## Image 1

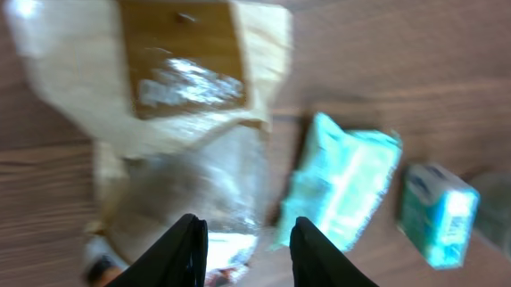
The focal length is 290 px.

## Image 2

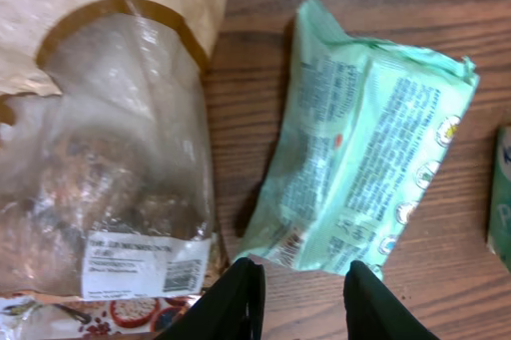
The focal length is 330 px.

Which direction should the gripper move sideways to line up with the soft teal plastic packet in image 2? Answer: right
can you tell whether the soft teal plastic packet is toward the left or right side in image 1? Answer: right
